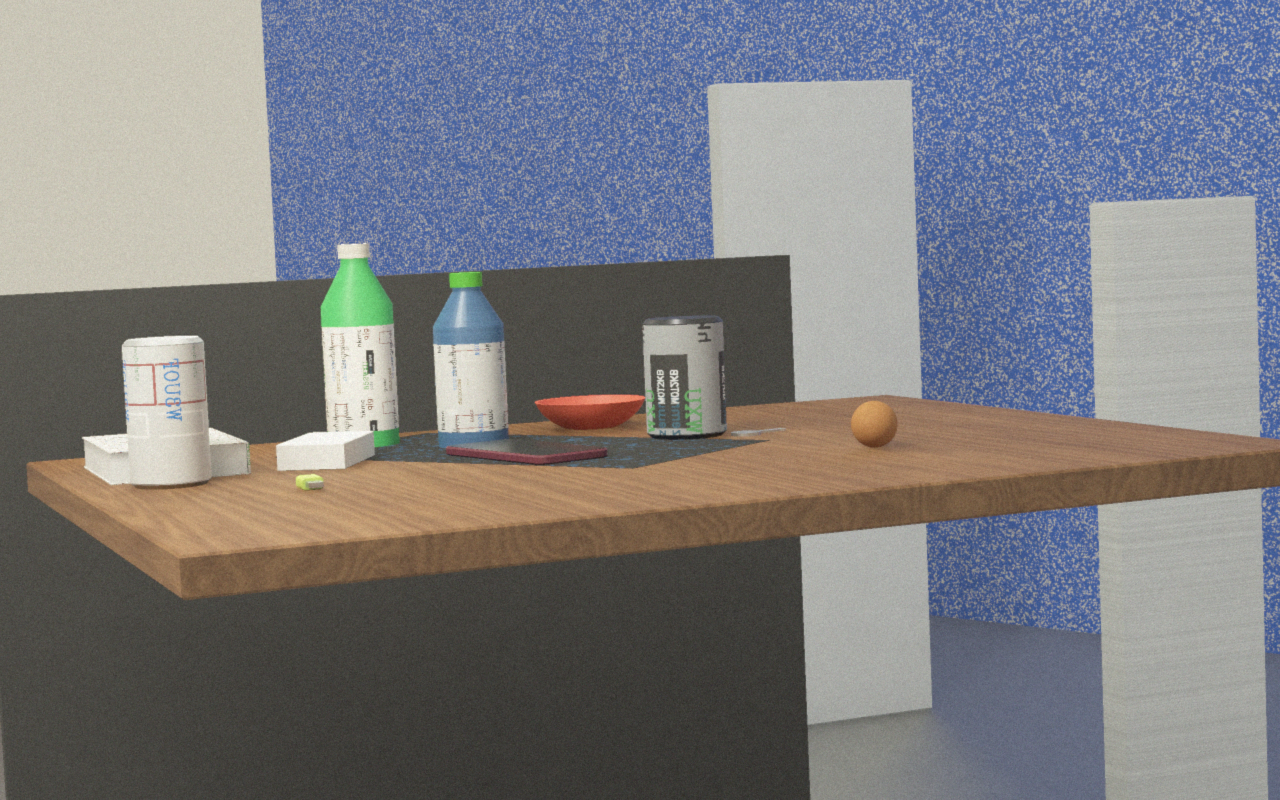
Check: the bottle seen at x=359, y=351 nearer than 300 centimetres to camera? yes
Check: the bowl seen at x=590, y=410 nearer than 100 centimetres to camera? no
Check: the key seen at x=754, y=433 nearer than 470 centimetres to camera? yes
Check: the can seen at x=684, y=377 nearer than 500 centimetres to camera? yes
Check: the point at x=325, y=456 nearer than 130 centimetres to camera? no
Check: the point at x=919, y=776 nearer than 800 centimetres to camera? yes
